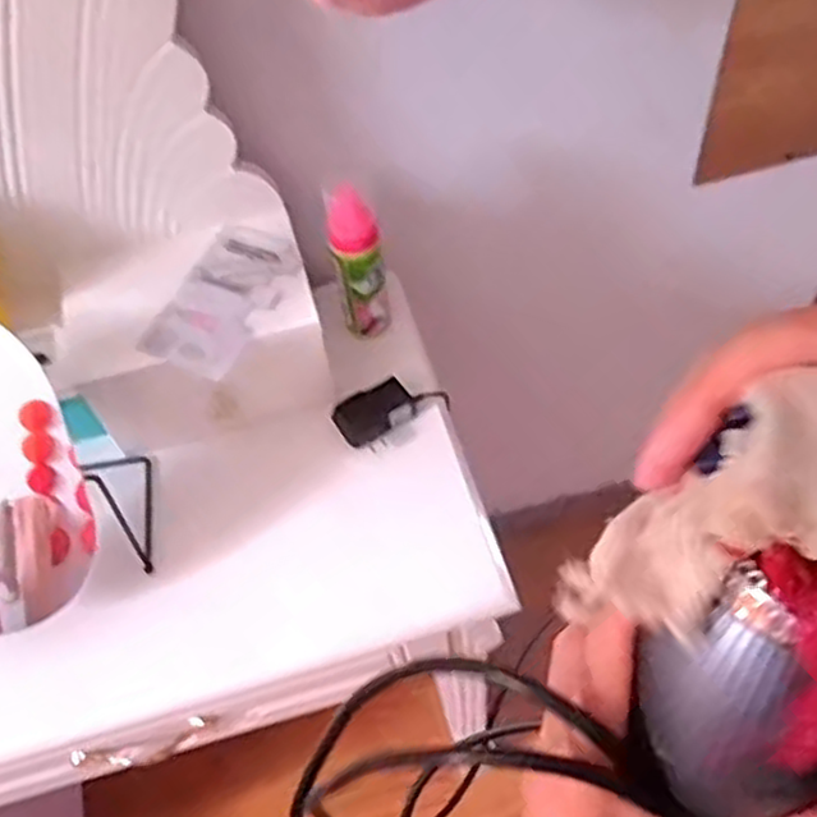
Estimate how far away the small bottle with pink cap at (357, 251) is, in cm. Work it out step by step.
Edges: (345, 183), (370, 337)
Actual size ≈ 13.6 cm
Size in the image = √((370 - 345)² + (337 - 183)²) = 156 px
Focal length ≈ 880 px
Depth = focal length × actual size / size in the image = 880 × 13.6 / 156 = 76.7 cm
